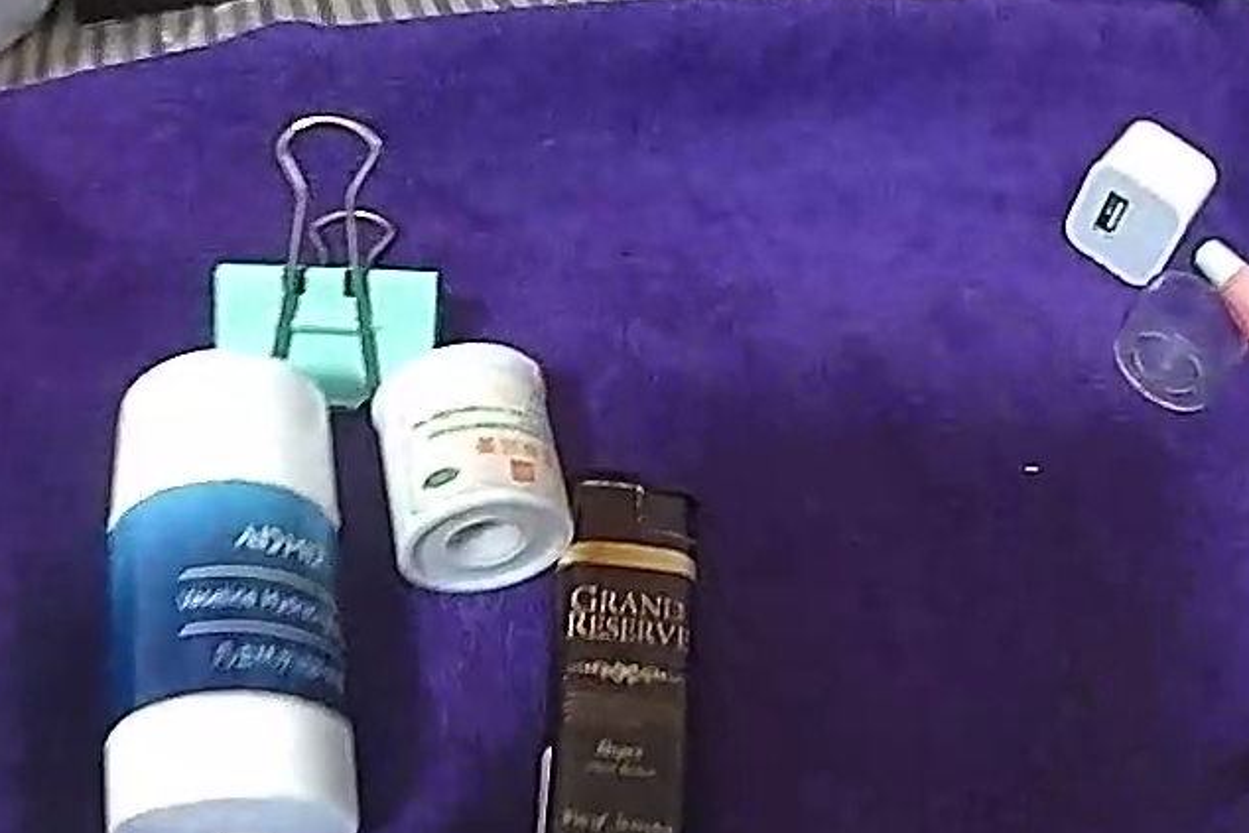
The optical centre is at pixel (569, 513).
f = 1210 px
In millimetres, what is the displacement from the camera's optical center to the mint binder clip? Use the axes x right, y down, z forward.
(-42, -45, 216)
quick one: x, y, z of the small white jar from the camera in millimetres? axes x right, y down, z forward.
(-13, -15, 186)
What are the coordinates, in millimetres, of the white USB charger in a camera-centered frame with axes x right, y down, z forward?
(134, -84, 249)
